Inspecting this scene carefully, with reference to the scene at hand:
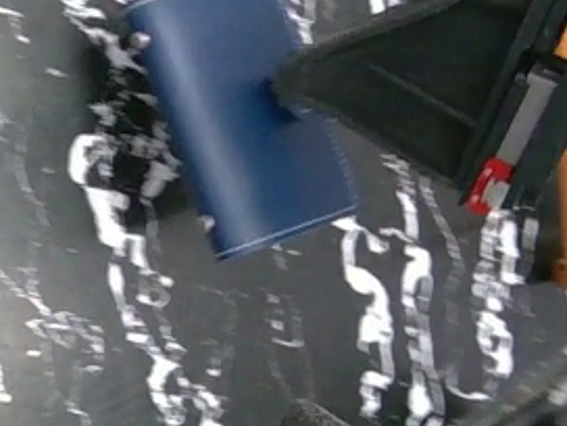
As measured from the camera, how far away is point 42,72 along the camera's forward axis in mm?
347

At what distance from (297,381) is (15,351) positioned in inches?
6.38

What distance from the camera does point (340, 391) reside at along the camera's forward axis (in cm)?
47.9

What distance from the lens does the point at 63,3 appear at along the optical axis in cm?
35.5

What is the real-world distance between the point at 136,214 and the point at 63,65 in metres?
0.069

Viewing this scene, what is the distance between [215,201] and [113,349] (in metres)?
0.084

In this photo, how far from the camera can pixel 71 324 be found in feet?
1.174

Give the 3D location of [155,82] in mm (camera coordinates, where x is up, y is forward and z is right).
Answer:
(49, 340, -49)

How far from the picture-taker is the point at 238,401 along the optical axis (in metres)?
0.426

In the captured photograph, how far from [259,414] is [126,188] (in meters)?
0.134

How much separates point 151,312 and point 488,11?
179 mm

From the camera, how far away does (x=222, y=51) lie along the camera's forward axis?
355 mm

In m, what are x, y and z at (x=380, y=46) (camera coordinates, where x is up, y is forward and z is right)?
(0.055, 0.326, 0.030)

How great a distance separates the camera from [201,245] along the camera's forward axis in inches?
16.08

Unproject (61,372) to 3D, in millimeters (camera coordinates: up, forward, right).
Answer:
(-64, 354, -90)

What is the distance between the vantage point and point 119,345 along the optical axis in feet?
1.233

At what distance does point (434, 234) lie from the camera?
0.532 m
